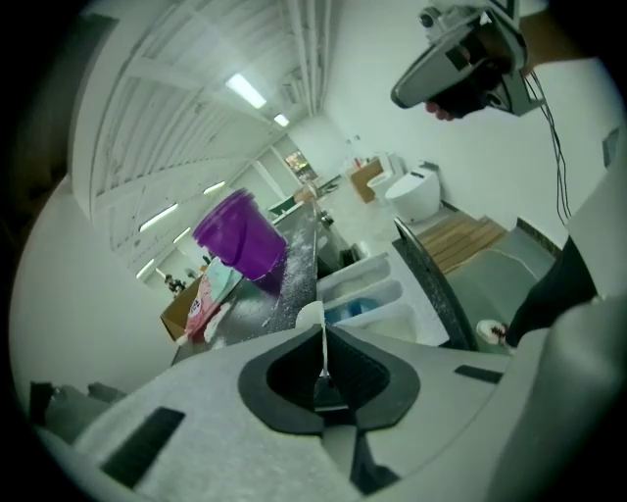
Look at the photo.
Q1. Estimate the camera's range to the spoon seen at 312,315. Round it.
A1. Looks like 13 cm.

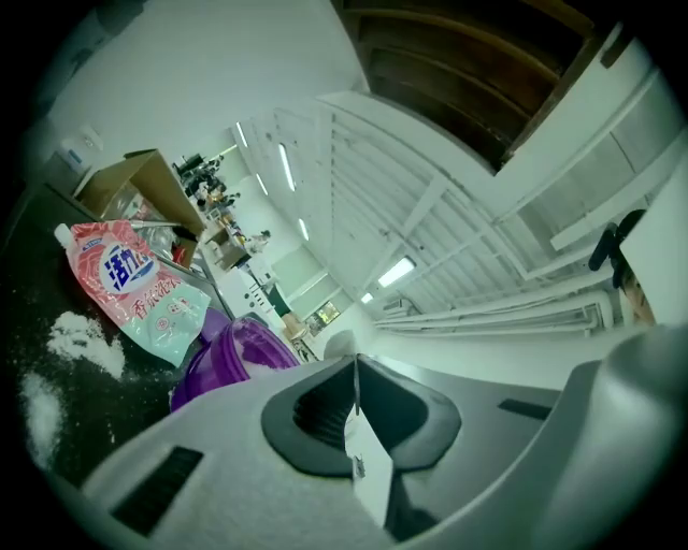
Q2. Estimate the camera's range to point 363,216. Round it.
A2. Looks like 267 cm.

